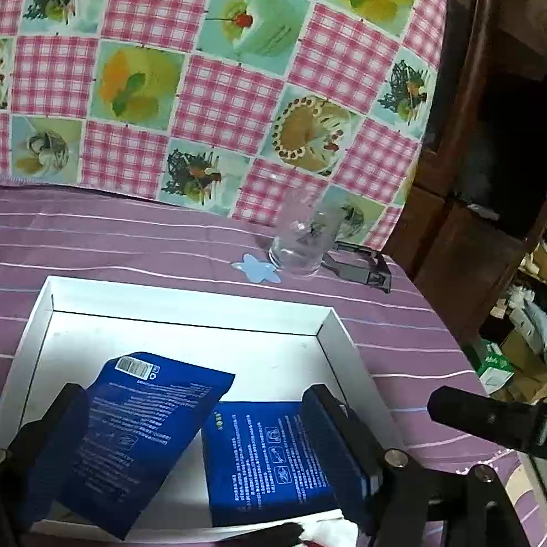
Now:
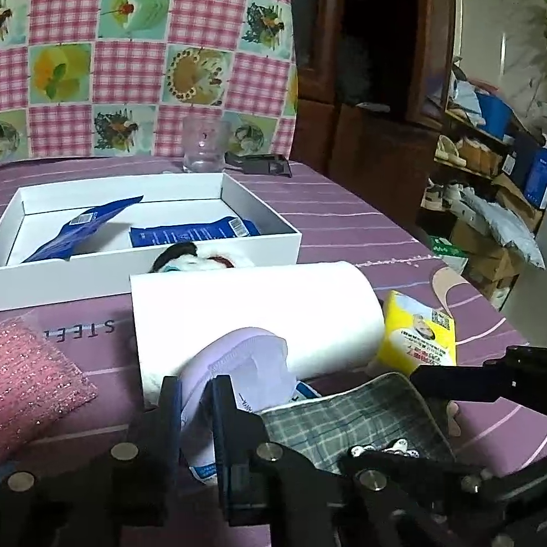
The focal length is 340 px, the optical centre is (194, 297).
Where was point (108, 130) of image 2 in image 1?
[183, 173]
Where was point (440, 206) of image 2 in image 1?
[503, 313]
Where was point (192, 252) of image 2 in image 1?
[297, 540]
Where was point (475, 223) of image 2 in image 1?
[531, 339]
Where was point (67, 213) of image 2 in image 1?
[111, 326]
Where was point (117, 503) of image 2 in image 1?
on the gripper
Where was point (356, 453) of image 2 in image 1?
out of view
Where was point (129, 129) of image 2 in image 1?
[209, 178]
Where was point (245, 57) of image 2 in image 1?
[374, 126]
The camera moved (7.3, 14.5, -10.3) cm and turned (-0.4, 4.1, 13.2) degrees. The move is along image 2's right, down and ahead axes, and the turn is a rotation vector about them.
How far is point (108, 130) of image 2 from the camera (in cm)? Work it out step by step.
Same point in image 1: (183, 173)
Lens distortion: too large to triangulate
Depth ~ 58.3 cm
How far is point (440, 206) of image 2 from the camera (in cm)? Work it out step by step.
Same point in image 1: (503, 313)
Lens distortion: too large to triangulate
Depth ~ 94.8 cm
